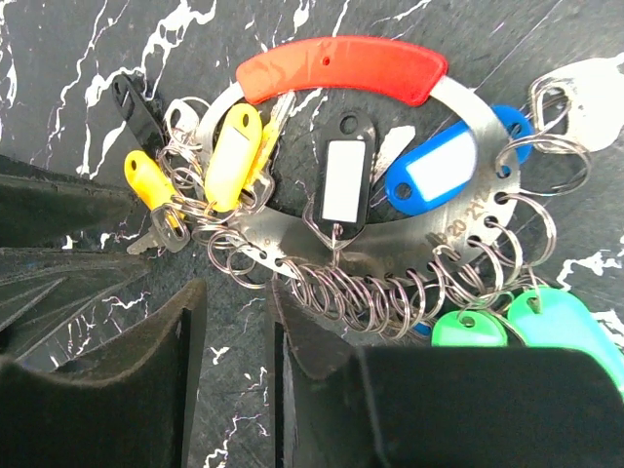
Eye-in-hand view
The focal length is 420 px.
Estimate the straight-line distance from the gripper tips to the key at pixel (614, 97). Answer in inches.
5 inches

gripper pushed 6 inches where it points... still short of the yellow tag at pixel (238, 141)?
no

